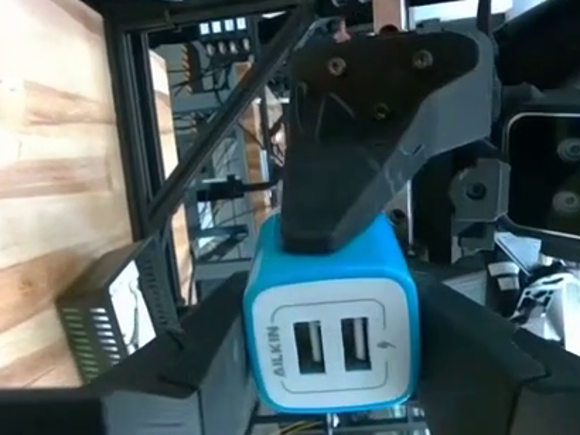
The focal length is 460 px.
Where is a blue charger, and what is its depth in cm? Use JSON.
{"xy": [331, 340], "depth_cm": 8.5}
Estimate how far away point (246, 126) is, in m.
1.530
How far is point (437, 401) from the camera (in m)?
0.085
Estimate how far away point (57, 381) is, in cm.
34.7
